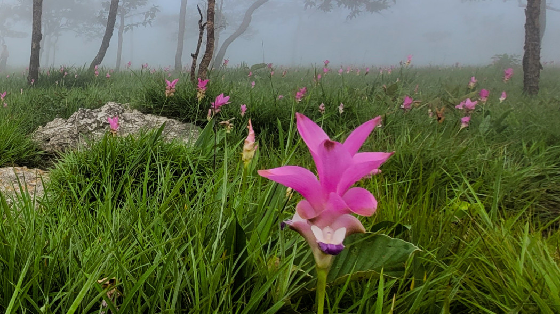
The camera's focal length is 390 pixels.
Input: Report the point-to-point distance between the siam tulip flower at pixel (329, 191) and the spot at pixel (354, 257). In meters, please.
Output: About 0.170 m apart.
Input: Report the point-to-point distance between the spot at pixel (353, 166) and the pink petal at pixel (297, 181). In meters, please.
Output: About 0.052 m apart.
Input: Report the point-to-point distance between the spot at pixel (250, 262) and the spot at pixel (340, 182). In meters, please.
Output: About 0.217 m apart.
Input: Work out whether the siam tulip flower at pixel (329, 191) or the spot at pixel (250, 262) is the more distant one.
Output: The farther one is the spot at pixel (250, 262).
